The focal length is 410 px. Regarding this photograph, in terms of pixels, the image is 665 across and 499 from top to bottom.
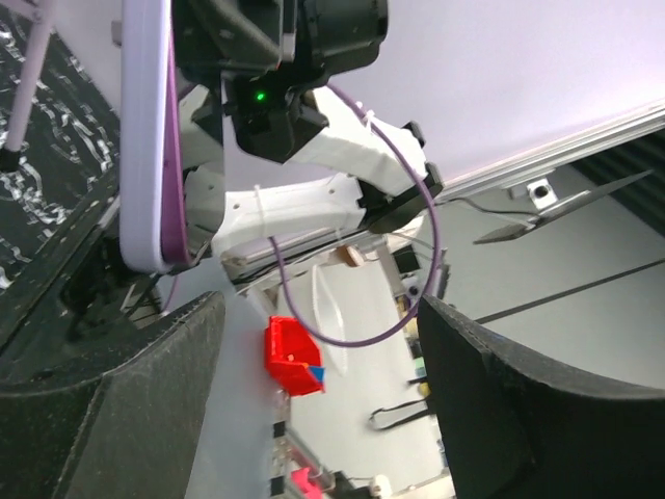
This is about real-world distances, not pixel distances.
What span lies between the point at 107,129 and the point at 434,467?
2084 mm

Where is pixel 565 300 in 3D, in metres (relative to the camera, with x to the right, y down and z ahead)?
(1.665, 0.332, 2.787)

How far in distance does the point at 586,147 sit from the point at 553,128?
0.228ft

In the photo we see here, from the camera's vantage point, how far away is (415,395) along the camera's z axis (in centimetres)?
231.0

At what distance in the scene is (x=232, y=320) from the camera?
78.6 cm

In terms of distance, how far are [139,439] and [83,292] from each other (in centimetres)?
43.9

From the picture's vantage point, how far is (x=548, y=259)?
304.8 cm

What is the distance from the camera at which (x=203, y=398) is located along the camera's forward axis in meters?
0.126

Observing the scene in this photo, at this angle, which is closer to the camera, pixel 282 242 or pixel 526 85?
pixel 526 85

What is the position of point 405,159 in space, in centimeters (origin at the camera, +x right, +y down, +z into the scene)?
(8.7, -10.0, 43.7)

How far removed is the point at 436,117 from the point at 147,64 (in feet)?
2.297

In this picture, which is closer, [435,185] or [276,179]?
[435,185]

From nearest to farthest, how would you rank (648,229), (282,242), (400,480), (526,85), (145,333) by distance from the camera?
(145,333) → (526,85) → (282,242) → (400,480) → (648,229)

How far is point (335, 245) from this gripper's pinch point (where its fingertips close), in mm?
686

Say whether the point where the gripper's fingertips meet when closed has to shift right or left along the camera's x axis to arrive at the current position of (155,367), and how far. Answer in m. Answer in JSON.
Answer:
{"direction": "left", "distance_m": 0.035}

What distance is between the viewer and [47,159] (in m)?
0.476

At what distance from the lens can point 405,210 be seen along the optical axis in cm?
50.4

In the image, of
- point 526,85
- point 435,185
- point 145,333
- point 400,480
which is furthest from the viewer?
point 400,480

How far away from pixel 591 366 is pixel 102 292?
9.151 feet

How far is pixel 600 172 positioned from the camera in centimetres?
339.1

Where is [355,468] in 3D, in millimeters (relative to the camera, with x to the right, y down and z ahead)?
(163, 1131, 2124)

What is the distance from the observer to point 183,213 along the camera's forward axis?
0.404 ft

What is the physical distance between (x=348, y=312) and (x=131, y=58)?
277.4 cm

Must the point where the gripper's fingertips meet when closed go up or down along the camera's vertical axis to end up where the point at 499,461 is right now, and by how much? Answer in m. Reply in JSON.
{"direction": "down", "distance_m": 0.024}

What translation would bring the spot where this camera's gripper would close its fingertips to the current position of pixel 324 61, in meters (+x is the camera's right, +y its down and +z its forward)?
(0.002, -0.150, 0.131)

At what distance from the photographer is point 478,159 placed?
0.787 metres

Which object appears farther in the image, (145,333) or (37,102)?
(37,102)
